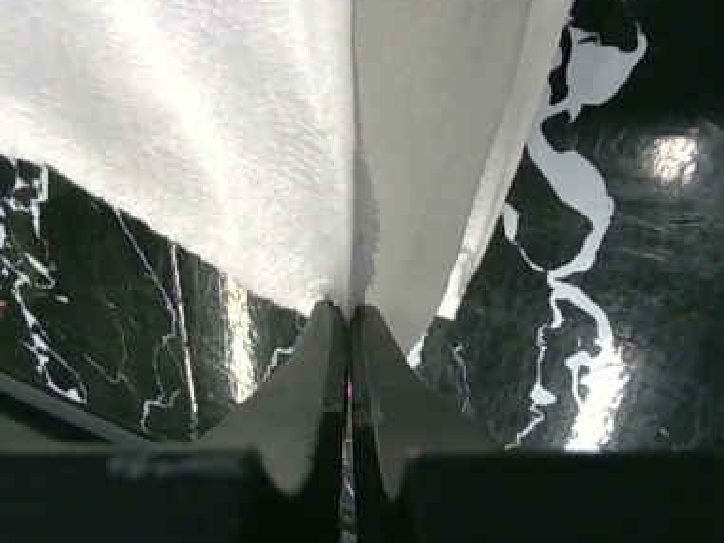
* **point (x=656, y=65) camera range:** 15 cm.
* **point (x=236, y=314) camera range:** 25 cm.
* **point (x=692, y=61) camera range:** 15 cm.
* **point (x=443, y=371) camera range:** 23 cm.
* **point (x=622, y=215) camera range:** 17 cm.
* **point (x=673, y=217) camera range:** 17 cm.
